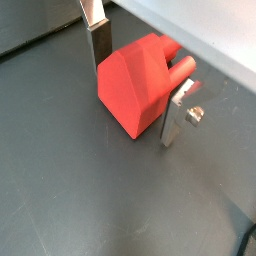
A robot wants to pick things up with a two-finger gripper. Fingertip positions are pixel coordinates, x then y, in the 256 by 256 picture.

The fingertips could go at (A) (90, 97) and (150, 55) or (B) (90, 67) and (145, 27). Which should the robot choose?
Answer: A

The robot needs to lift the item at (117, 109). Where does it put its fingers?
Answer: [[87, 82], [180, 97]]

